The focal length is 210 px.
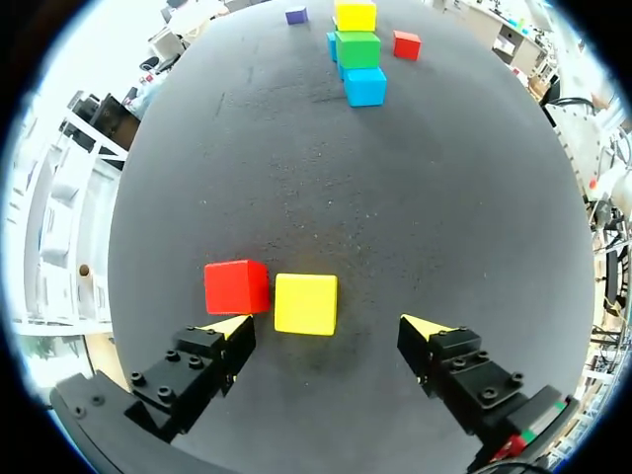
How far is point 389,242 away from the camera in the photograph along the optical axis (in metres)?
0.132

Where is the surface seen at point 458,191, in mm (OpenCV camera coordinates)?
(102, -39, 133)

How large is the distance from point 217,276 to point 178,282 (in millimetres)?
69

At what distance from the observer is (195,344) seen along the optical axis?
0.062 m

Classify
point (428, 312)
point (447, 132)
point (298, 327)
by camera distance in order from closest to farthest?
point (298, 327), point (428, 312), point (447, 132)

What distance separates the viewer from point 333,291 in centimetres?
10.1

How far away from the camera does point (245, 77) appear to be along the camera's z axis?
0.180 metres

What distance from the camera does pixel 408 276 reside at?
127mm

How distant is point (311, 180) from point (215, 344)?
12.0 centimetres

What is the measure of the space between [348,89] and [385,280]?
15.6cm

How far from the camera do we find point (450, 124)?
5.69 inches

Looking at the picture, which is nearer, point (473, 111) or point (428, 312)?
point (428, 312)

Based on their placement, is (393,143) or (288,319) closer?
(288,319)

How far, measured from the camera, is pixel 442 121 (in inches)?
5.73

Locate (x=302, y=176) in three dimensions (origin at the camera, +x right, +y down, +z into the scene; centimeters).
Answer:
(-1.7, -4.8, 14.6)

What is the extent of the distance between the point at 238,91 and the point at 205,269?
19.9 centimetres

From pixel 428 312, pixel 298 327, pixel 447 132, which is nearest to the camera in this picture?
pixel 298 327

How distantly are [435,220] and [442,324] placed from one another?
0.073m

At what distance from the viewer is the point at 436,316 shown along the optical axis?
0.120m

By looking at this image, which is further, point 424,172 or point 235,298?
point 424,172

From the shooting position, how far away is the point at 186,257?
0.471 ft

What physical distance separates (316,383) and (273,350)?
0.126 ft

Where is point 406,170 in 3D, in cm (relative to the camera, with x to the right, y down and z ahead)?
(6.0, -5.3, 14.0)
